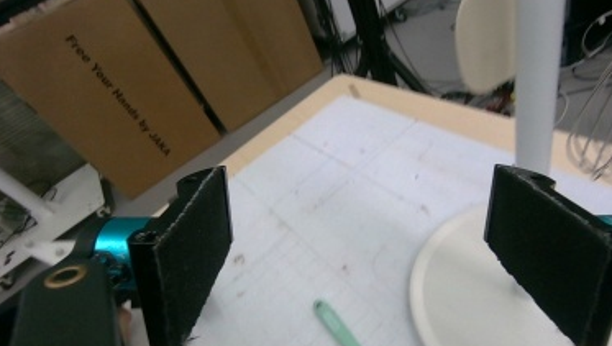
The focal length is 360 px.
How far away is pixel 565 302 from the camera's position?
0.070 metres

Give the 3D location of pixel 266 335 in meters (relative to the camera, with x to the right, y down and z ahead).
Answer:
(-0.043, 0.178, 0.391)

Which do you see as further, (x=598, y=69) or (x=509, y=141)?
(x=598, y=69)

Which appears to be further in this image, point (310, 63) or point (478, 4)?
point (310, 63)

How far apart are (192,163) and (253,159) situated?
1553 mm

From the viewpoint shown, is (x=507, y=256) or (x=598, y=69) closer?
(x=507, y=256)

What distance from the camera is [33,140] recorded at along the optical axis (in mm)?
2443

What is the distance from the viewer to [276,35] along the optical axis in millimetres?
2076

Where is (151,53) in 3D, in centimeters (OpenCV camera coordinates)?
(-78.0, -60.8, 183.2)

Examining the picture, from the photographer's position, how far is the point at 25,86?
1.646m

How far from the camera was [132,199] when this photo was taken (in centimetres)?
209.7

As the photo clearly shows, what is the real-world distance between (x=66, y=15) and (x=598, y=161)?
1.986m

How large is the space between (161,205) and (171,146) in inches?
14.05

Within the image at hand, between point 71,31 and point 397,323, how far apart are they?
1914mm

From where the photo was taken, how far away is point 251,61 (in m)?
2.072

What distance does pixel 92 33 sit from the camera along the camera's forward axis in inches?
66.39

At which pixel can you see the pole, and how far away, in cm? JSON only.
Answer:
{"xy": [538, 68], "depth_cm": 16.5}

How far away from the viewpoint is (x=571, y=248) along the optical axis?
6.7cm
